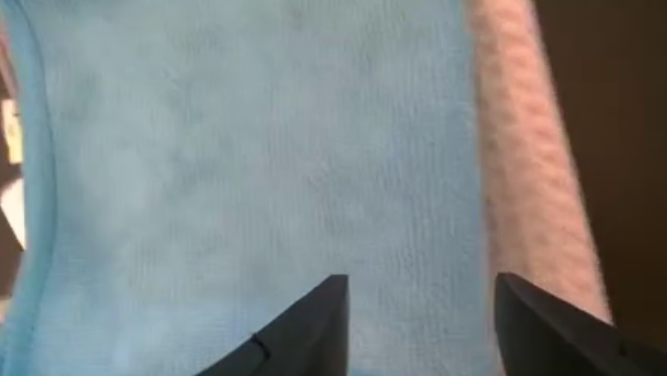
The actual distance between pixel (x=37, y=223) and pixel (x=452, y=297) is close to 0.138 m.
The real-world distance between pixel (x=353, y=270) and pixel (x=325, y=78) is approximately 0.058 m.
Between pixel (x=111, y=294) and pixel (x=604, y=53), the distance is 0.173 m.
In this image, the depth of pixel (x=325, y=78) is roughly 0.150 m.
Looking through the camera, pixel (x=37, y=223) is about 0.172 m away.
